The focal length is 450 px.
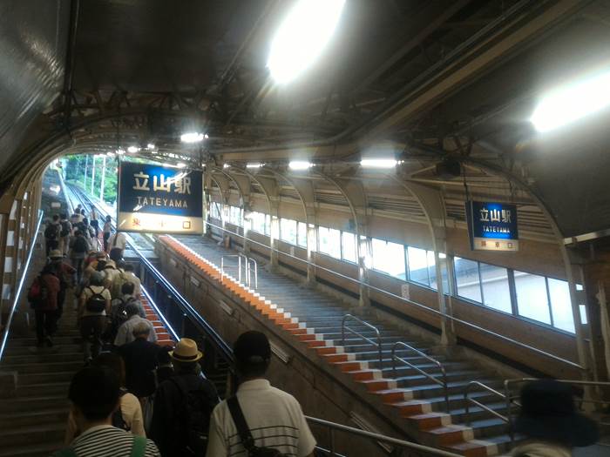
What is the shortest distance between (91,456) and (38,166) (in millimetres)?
8610

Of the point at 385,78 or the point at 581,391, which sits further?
the point at 581,391

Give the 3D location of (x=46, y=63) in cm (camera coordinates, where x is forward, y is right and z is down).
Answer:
(464, -267, -170)

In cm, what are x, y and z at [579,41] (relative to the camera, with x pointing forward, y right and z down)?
(542, 330, -226)

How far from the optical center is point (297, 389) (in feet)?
32.6

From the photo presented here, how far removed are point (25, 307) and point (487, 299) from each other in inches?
421

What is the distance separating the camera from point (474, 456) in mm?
6758

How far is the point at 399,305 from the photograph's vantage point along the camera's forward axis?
13367 millimetres

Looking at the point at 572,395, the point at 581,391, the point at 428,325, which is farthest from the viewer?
the point at 428,325

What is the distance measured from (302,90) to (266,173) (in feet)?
35.1

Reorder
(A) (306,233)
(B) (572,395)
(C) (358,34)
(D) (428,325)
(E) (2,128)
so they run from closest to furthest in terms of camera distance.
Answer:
(B) (572,395), (E) (2,128), (C) (358,34), (D) (428,325), (A) (306,233)

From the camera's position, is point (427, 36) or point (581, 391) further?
point (581, 391)

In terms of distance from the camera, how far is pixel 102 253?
389 inches

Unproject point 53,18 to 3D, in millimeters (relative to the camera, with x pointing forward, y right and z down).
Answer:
(3957, -2210, -1846)

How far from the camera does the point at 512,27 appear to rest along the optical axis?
455cm

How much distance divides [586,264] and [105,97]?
10.0 meters

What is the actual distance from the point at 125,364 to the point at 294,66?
3.57 meters

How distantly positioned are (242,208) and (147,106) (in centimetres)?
1476

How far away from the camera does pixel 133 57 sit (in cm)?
596

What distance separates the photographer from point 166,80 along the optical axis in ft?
22.4

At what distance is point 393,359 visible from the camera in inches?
340

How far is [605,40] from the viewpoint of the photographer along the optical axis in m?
5.34

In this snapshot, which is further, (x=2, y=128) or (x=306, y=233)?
(x=306, y=233)
